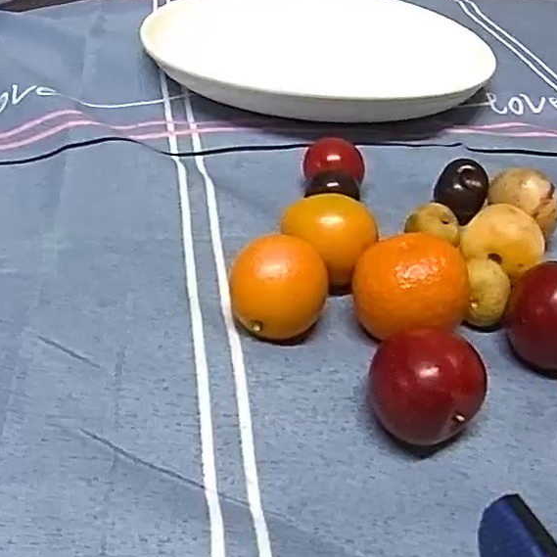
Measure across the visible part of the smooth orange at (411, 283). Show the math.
True span ≈ 4.4 cm
Opposite edges: (352, 293), (467, 274)
Span in pixels = √((467 - 352)² + (293 - 274)²) = 117 px
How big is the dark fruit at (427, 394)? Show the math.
True span ≈ 3.8 cm
Opposite edges: (427, 329), (427, 446)
Span in pixels = 446 - 329 = 117 px
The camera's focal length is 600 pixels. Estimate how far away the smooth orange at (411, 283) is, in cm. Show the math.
Depth = focal length · true span / span in pixels = 600 · 4.4 / 117 = 22.6 cm
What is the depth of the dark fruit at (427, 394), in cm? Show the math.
Depth = focal length · true span / span in pixels = 600 · 3.8 / 117 = 19.5 cm
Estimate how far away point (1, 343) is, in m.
0.228
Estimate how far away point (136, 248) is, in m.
0.272
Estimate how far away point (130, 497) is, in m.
0.179
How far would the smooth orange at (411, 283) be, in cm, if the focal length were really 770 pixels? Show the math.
Depth = focal length · true span / span in pixels = 770 · 4.4 / 117 = 29.0 cm
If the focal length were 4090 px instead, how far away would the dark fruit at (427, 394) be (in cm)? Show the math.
Depth = focal length · true span / span in pixels = 4090 · 3.8 / 117 = 132.8 cm
